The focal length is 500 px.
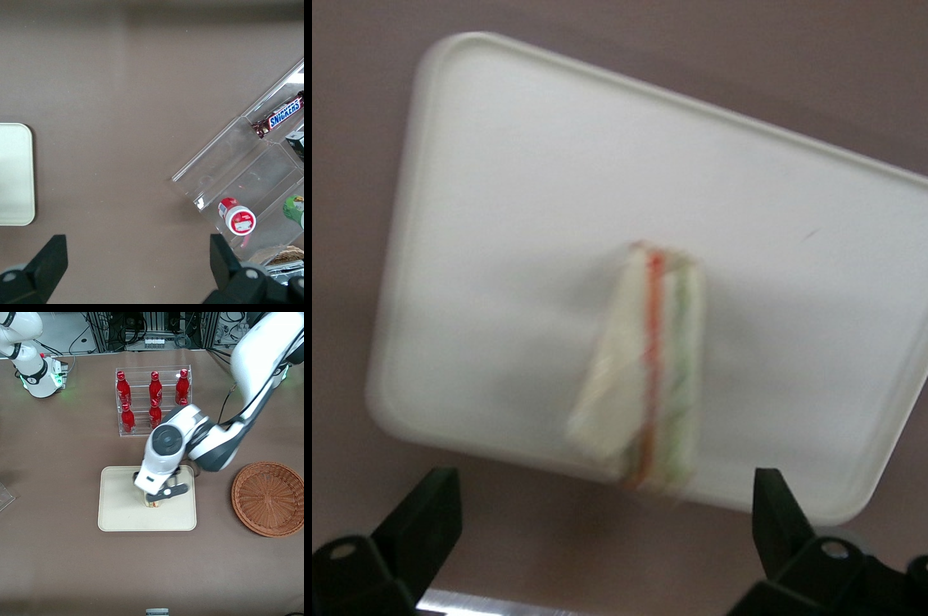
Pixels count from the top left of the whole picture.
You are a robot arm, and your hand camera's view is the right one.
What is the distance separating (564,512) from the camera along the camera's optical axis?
387 mm

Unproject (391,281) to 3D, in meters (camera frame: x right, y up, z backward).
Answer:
(-0.150, 0.017, -0.336)

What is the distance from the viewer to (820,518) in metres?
0.39

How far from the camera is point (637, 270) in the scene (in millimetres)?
323

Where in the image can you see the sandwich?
[644, 373]

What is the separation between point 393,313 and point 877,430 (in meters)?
0.36

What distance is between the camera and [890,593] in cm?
9.5

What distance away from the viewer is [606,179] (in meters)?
0.32

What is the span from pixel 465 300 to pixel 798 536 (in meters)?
0.28

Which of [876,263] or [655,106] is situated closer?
[655,106]

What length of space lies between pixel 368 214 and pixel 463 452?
179 mm

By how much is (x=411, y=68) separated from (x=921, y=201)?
33.4 cm

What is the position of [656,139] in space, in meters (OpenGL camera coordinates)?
(0.023, 0.106, -0.312)

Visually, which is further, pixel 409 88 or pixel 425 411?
pixel 425 411

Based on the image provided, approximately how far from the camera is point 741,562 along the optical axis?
15.78 inches

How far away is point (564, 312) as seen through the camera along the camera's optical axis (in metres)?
0.34

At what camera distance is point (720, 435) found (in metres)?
0.37

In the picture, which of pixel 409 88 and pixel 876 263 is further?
pixel 876 263
